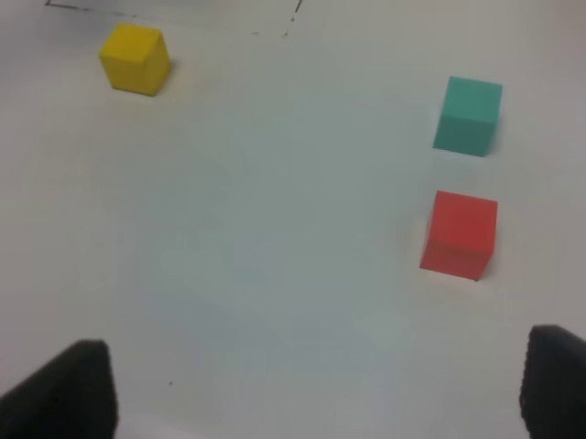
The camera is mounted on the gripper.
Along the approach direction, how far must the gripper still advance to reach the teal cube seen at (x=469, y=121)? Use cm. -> 30.4cm.
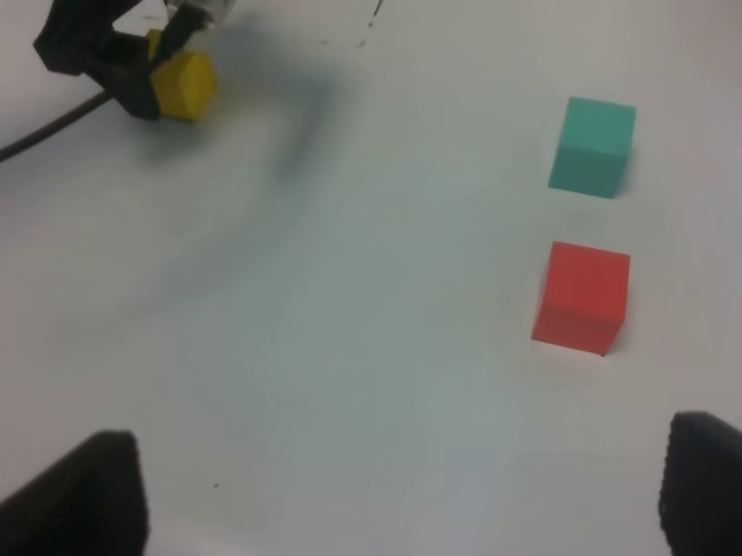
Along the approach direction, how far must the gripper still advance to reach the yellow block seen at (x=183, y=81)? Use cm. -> 36.6cm.
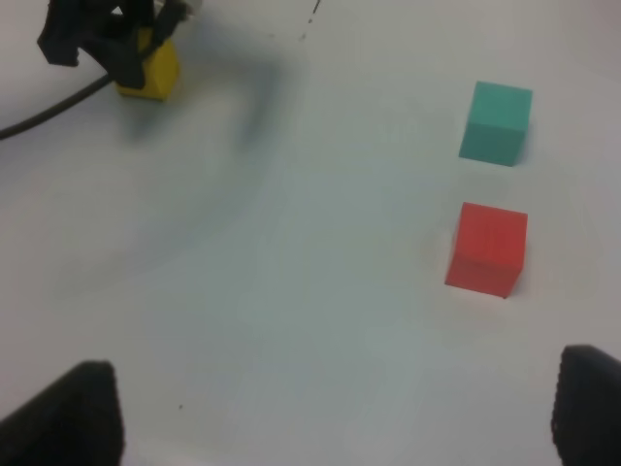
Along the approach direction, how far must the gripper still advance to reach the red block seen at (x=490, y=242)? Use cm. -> 22.4cm.
